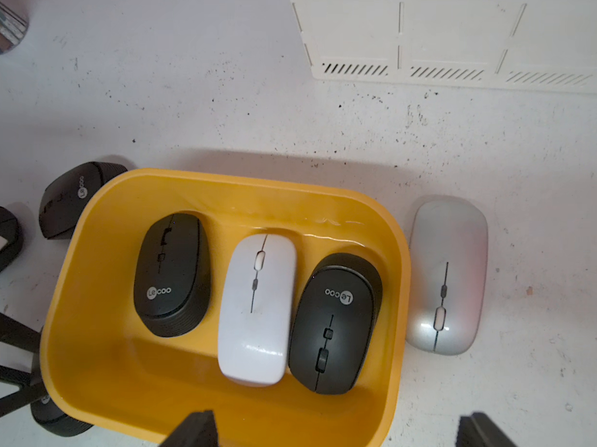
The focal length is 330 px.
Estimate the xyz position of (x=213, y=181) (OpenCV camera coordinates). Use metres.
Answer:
(-0.061, -0.028, 0.255)

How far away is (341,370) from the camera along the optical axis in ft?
0.740

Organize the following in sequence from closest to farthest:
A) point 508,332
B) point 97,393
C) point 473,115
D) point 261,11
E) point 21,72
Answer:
point 508,332 < point 97,393 < point 473,115 < point 261,11 < point 21,72

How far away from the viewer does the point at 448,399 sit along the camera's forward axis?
0.721 feet

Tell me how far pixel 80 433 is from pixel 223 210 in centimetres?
20.9

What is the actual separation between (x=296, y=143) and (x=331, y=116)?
0.041m

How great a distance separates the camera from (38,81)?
430mm

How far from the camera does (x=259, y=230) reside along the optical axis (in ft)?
0.982

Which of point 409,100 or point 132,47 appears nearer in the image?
point 409,100

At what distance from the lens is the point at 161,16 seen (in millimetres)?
411

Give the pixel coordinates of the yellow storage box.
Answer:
(245, 439)

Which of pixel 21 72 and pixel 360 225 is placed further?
pixel 21 72

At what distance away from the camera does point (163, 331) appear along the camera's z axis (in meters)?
0.276

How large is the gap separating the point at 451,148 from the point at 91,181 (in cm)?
32.6

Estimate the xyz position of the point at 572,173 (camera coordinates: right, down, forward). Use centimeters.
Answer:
(22.6, -3.9, 24.1)

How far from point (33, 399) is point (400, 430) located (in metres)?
0.261

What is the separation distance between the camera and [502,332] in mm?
222

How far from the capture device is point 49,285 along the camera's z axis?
343 mm
